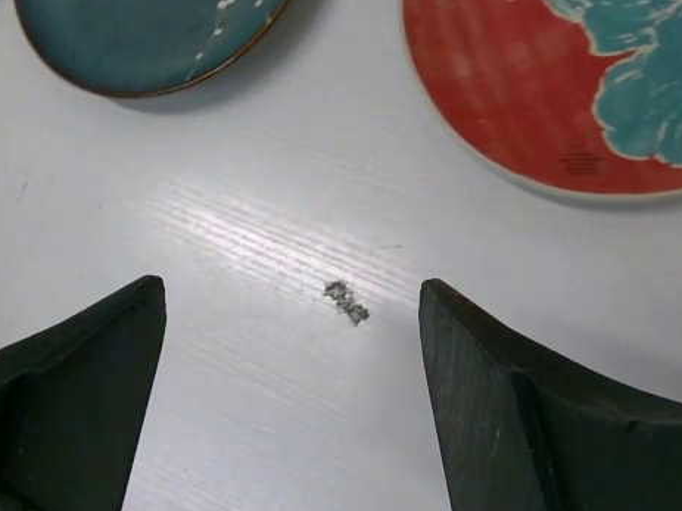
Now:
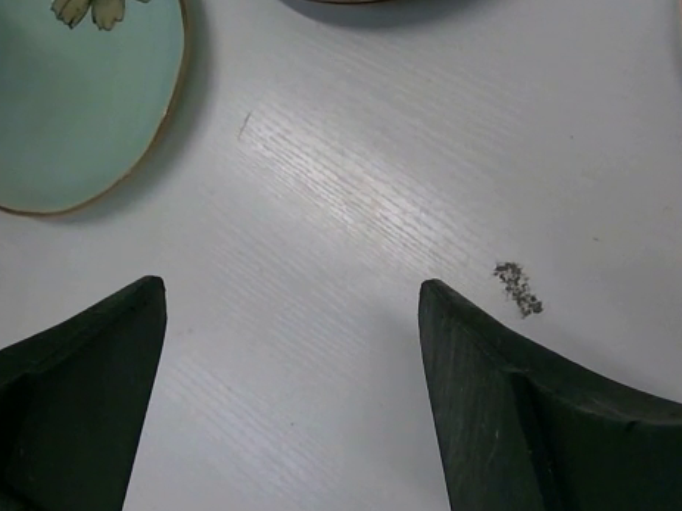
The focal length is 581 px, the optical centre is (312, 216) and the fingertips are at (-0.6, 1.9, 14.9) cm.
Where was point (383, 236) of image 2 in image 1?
[230, 282]
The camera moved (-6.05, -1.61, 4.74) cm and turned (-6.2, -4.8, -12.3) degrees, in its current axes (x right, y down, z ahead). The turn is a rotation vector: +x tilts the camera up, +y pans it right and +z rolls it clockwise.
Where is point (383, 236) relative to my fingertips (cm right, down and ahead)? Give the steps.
In image 1: (230, 282)
Lens distortion: small
Without the rotation = (230, 282) rotated by (6.2, 4.8, 12.3) degrees = (274, 205)
Parallax in x = 274 - 383 = -109 px
Pixels from centre = 274 - 312 = -38 px
Depth = (focal length × move right - pixels from centre × move ahead) / parallax = (581 × (-6.05) - (-38) × 4.74) / (-109) = (-3515.05 - (-180.12)) / (-109) = -3334.93 / (-109) = 30.6 cm
Right of the camera = (x - centre x) × depth / focal length = (383 - 312) × 30.6 / 581 = 3.7 cm
Down from the camera = (y - centre y) × depth / focal length = (236 - 216) × 30.6 / 581 = 1.1 cm
From the fingertips = (right, down, depth) - fingertips = (3.7, 1.1, 30.6) - (-0.6, 1.9, 14.9) = (4.3, -0.8, 15.7) cm
Would the fingertips close on that exact spot? no
